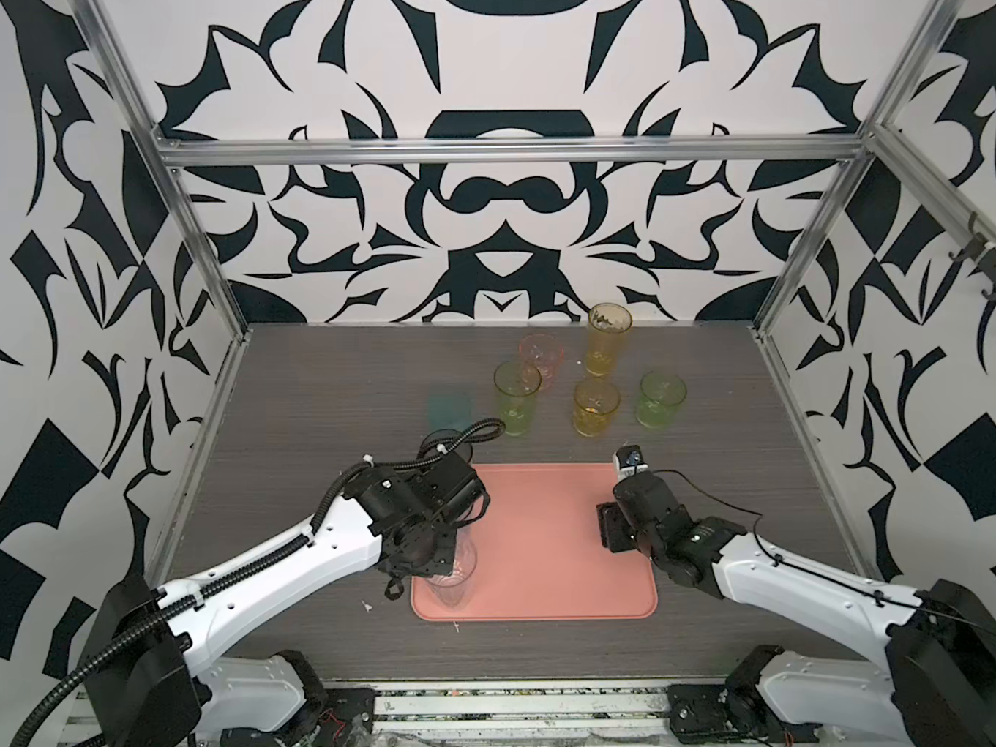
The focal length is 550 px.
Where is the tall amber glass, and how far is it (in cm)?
(605, 348), 116.6 cm
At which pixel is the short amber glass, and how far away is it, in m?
(591, 416), 1.083 m
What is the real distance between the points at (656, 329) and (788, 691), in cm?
80.2
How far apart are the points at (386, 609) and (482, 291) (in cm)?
68.2
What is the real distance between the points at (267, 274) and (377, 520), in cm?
83.5
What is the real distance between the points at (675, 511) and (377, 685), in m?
0.483
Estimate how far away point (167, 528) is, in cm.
99.0
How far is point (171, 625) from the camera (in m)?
0.417
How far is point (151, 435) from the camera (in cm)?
96.8
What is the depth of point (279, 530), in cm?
49.7
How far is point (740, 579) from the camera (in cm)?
58.0
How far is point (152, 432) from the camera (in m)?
0.970
